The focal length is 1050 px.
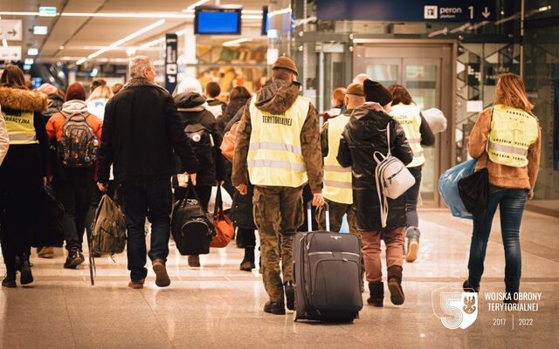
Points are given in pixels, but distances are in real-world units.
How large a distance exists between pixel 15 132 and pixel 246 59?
19.5m

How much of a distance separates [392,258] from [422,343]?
134cm

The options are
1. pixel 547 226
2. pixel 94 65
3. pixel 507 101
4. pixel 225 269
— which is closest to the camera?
pixel 507 101

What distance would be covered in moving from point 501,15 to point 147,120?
31.5ft

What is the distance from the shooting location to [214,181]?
10008mm

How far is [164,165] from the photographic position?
8594mm

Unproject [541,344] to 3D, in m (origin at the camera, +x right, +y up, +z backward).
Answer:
(1.68, -1.09, -6.73)

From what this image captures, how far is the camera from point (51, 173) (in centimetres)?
976

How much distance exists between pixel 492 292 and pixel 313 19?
8335mm

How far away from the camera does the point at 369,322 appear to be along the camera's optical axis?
7.37 metres

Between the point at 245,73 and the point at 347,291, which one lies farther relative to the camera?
the point at 245,73

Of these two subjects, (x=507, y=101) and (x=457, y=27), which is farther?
(x=457, y=27)

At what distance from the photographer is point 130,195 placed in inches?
339

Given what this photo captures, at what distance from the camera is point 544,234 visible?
1342 centimetres

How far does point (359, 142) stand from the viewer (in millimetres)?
7836

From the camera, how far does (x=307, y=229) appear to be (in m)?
9.86

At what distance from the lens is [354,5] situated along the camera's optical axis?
638 inches

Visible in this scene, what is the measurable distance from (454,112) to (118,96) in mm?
9014

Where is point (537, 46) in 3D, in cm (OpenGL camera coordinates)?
(406, 202, -1653)

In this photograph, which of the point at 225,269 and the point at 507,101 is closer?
the point at 507,101

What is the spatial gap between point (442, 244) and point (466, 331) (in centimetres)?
514

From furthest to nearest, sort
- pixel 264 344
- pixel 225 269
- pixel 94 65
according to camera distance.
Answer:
pixel 94 65 > pixel 225 269 > pixel 264 344

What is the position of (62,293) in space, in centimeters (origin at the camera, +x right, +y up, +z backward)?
(-176, -97, -852)
